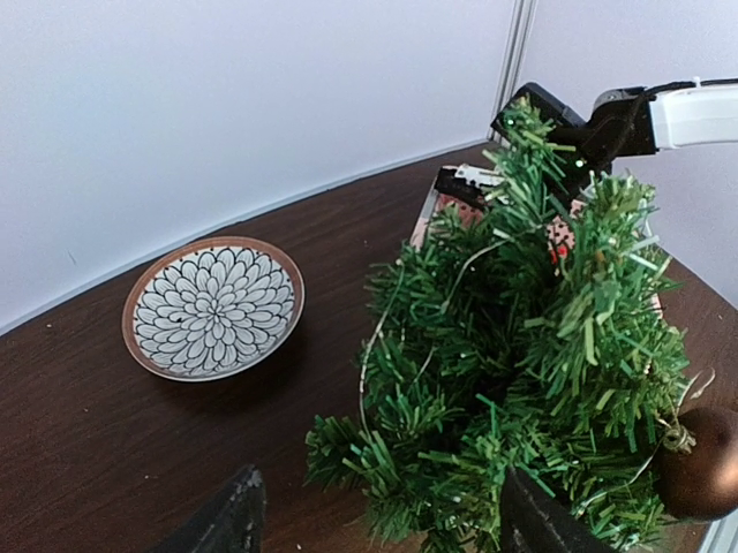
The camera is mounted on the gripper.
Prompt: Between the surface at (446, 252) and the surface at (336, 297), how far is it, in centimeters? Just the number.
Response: 29

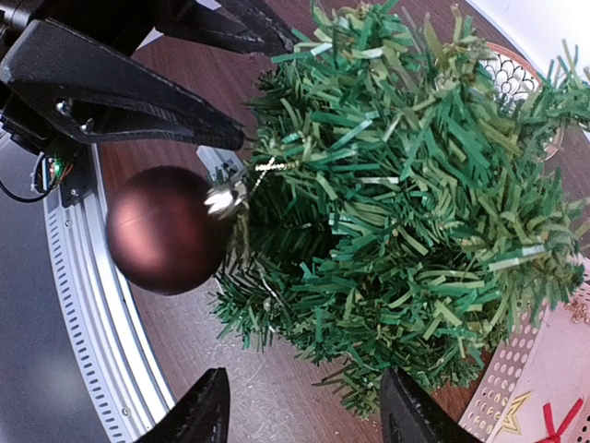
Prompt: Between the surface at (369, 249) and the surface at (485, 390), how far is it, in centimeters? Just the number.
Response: 29

